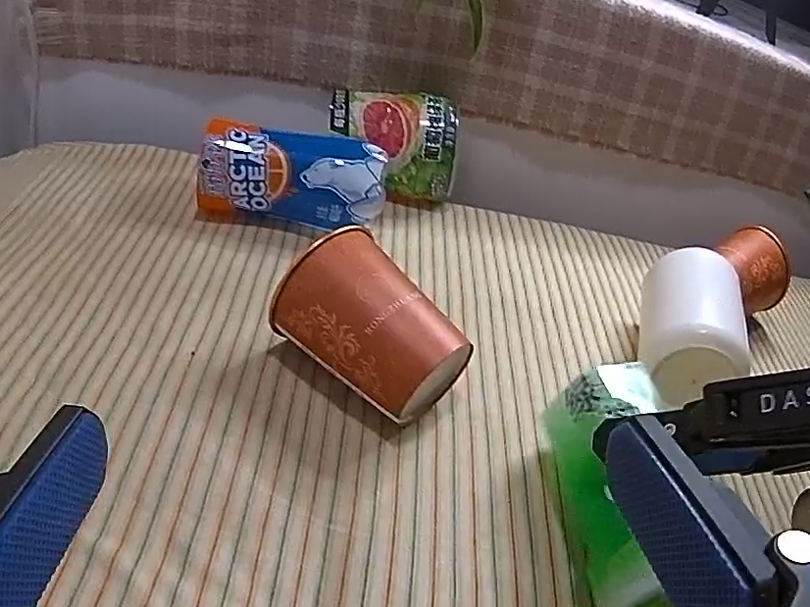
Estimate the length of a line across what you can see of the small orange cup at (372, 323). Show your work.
Actual size: about 5.6 cm
Edges: (328, 368), (412, 284)
Size in the image = sqrt((412 - 328)^2 + (368 - 284)^2) = 119 px
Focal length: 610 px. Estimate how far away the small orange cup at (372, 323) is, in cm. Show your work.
Depth = focal length * actual size / size in the image = 610 * 5.6 / 119 = 28.7 cm
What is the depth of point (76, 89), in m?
0.489
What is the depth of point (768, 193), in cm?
50.6
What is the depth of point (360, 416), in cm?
29.2
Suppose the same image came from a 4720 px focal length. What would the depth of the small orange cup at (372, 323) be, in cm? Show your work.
Depth = focal length * actual size / size in the image = 4720 * 5.6 / 119 = 222.1 cm
